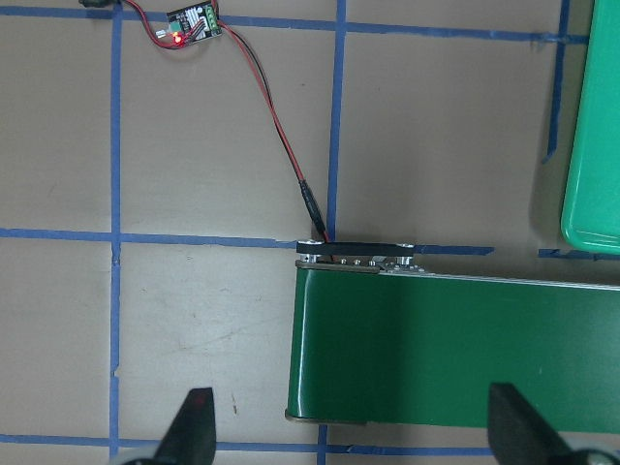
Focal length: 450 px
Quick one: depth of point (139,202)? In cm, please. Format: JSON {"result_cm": 49.5}
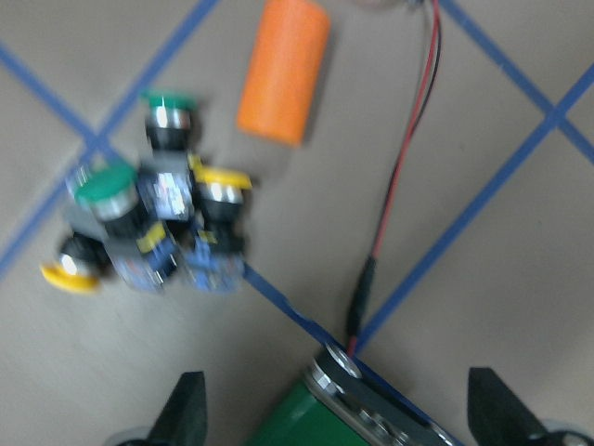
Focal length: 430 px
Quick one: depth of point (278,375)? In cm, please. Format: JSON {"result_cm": 32.8}
